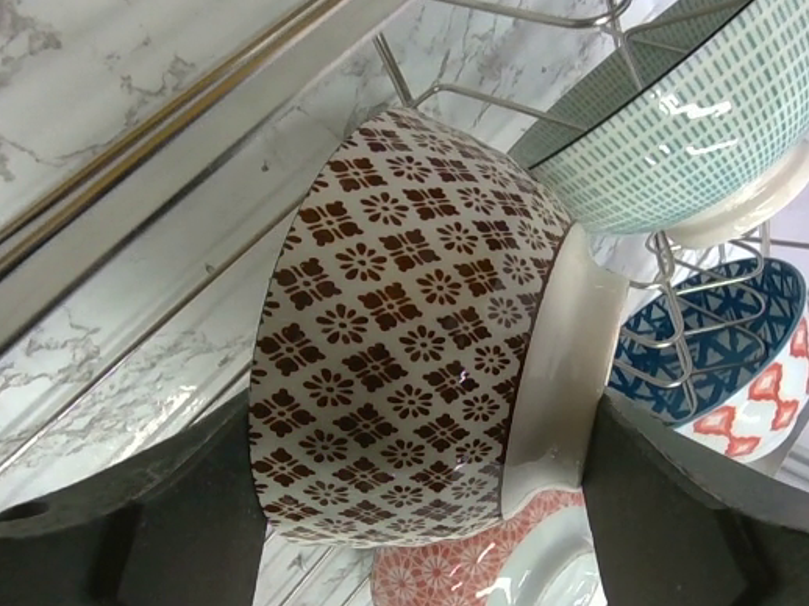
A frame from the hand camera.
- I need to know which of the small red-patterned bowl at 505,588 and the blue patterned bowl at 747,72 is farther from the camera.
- the small red-patterned bowl
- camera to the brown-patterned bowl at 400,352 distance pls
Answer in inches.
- roughly 4.1 in
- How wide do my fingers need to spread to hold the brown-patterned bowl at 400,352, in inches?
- roughly 2.6 in
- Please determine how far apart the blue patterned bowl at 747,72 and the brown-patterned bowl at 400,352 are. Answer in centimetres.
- roughly 10.3 cm
